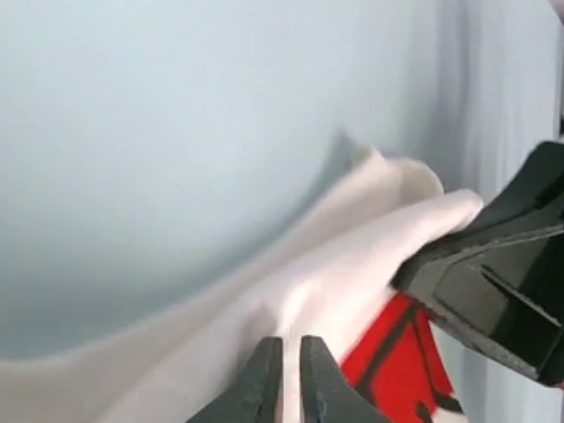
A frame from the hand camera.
In this picture, how far from the camera is point 380,157? No need to be exact.
9 in.

Measure the straight-line distance from point 332,409 to point 282,202. No need to be exact.
4 in.

Estimate depth: point 558,45. No need to be exact.
23 in.

What's the distance from my viewpoint to point 346,28? No need to be exact.
9 in.

Please report the distance between the lens and point 332,409. No need to be exact.
4 in.

Distance, point 380,157 to point 15,263? No need to be exact.
6 in.

